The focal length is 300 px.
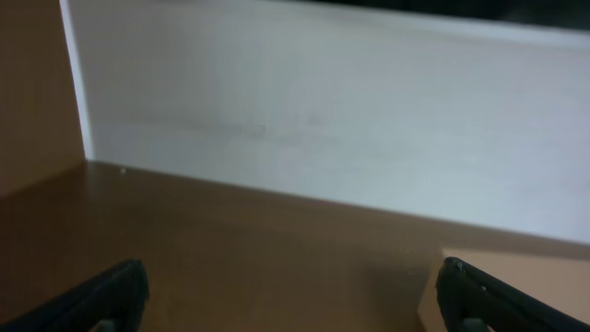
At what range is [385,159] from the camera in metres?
0.620

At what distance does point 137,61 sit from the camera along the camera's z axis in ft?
2.041

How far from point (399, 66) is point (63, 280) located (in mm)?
615

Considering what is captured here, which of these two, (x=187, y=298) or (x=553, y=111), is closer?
(x=187, y=298)

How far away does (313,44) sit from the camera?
56.5 centimetres

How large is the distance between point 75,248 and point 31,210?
0.154m

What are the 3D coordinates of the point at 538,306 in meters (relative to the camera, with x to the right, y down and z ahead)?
(0.051, 0.030, 0.063)

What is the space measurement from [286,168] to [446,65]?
370mm

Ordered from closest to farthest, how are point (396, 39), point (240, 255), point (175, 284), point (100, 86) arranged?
1. point (175, 284)
2. point (240, 255)
3. point (396, 39)
4. point (100, 86)

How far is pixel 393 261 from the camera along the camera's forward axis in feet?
1.597

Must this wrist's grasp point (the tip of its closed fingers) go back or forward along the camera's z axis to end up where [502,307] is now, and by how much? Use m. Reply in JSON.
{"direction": "back", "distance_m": 0.029}

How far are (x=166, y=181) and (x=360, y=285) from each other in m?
0.467

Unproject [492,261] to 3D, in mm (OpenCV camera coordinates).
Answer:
(225, 109, 340)

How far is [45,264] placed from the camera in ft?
1.279

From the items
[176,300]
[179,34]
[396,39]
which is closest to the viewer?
[176,300]

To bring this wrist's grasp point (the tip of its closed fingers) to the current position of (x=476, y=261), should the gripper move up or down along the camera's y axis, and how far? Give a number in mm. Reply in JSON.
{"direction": "down", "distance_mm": 74}

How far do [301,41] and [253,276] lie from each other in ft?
1.385

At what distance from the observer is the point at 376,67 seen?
56.4cm

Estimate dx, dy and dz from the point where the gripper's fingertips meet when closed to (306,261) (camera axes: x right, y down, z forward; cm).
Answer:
(1.7, 11.2, 36.5)

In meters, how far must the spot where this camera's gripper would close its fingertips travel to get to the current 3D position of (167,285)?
0.351

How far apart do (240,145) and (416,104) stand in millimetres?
369

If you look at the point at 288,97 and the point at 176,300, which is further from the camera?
the point at 288,97

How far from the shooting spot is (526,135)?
1.858 feet

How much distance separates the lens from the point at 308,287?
1.339 ft

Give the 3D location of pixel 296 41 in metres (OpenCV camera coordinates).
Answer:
(0.000, -0.239, 0.567)

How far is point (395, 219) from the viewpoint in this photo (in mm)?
620

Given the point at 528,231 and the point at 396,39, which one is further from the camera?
the point at 528,231
